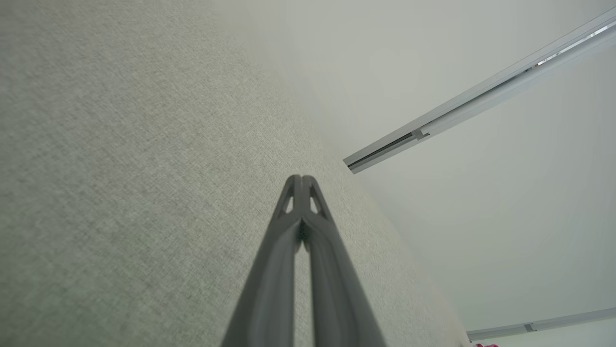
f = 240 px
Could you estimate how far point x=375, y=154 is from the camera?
754 mm
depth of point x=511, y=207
733 mm
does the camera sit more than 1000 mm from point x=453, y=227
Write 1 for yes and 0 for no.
0
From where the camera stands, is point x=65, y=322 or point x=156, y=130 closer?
point x=65, y=322
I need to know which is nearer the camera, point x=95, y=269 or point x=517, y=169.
point x=95, y=269
